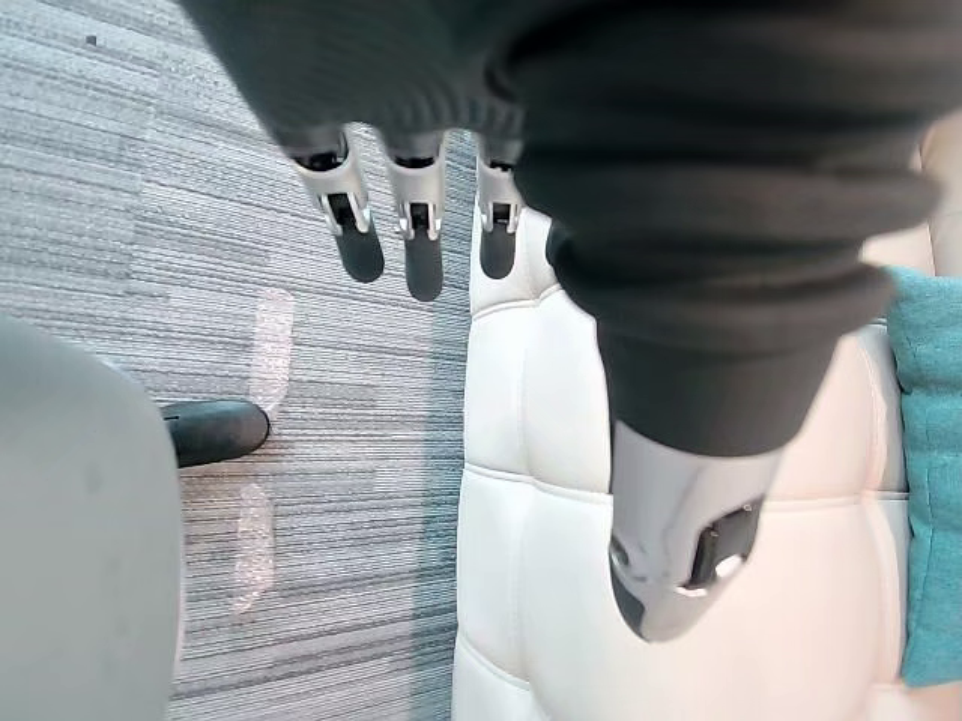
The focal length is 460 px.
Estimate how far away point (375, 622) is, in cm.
56.4
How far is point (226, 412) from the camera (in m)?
0.51
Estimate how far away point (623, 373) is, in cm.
7.1
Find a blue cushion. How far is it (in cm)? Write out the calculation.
Position in the image: (935, 452)
Endpoints: (924, 277), (924, 685)
Apparent size = 685 − 277 = 408 px
True size ≈ 37.0 cm
Depth = focal length × true size ÷ apparent size = 460 × 37.0 ÷ 408 = 41.7 cm
